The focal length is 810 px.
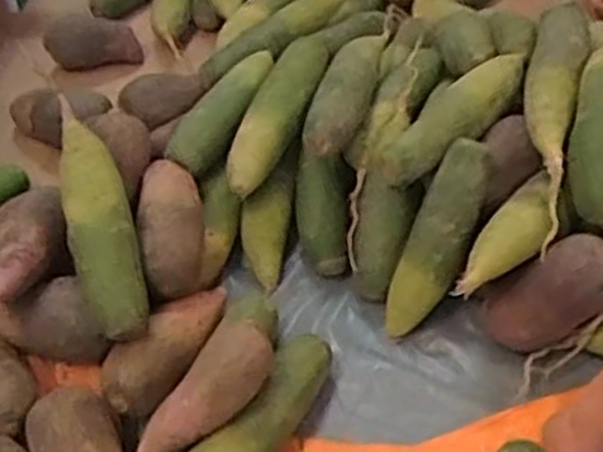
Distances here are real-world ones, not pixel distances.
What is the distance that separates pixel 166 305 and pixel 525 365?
1.124ft

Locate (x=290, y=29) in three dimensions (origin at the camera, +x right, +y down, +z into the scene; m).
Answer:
(-0.013, -0.239, 0.989)

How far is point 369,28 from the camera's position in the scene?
108.7 cm

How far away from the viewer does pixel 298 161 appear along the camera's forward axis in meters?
0.871

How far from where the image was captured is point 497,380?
0.766 m

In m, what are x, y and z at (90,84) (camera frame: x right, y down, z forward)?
(-0.299, -0.202, 1.136)

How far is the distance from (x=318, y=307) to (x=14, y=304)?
0.303 meters

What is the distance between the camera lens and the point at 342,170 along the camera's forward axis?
86.5 cm

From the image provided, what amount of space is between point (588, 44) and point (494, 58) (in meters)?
0.091

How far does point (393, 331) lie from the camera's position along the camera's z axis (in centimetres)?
79.6

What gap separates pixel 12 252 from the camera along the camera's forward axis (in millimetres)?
736

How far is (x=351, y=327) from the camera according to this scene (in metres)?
0.825

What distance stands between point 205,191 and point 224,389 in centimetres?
27.3

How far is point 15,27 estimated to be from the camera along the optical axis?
1263 millimetres

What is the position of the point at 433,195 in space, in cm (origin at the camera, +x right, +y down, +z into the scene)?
(12.4, -2.9, 77.3)

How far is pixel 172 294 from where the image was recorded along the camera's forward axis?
2.559 ft

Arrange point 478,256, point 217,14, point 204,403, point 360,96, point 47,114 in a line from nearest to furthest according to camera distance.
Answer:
1. point 204,403
2. point 478,256
3. point 360,96
4. point 47,114
5. point 217,14

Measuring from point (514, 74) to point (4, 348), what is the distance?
582mm

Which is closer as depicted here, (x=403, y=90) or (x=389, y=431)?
(x=389, y=431)

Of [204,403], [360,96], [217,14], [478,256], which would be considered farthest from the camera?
[217,14]

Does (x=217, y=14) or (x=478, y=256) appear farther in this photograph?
(x=217, y=14)

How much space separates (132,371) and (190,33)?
615 mm

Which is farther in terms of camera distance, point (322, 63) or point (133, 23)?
point (133, 23)
